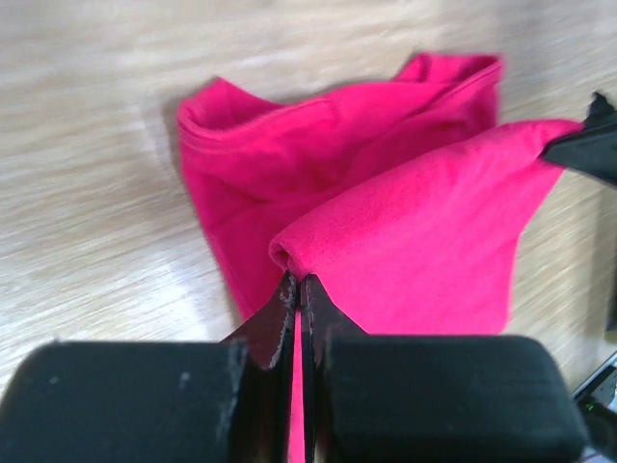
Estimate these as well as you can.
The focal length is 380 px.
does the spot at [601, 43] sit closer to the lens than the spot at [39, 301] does nope
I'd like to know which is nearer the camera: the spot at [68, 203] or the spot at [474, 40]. the spot at [68, 203]
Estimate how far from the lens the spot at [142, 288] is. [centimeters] approx. 19.1 cm
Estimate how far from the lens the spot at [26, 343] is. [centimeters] approx. 17.1 cm
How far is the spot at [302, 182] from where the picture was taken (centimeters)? approx. 21.0 cm
